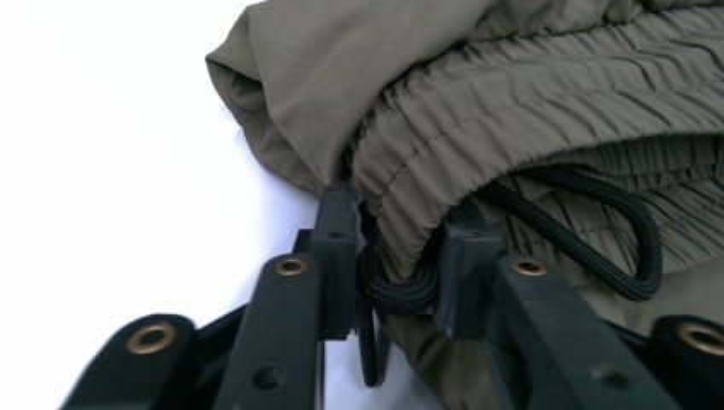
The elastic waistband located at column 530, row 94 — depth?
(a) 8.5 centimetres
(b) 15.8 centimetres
a

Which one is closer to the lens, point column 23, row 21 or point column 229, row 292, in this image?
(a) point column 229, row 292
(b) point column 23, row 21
a

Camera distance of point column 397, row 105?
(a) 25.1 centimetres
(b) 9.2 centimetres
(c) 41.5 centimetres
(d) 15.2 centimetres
b

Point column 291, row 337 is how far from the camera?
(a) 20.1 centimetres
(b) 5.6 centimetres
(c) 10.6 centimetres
b

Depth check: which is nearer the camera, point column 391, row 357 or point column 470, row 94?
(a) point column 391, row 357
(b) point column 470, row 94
b

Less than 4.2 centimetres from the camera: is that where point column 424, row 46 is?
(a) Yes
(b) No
b

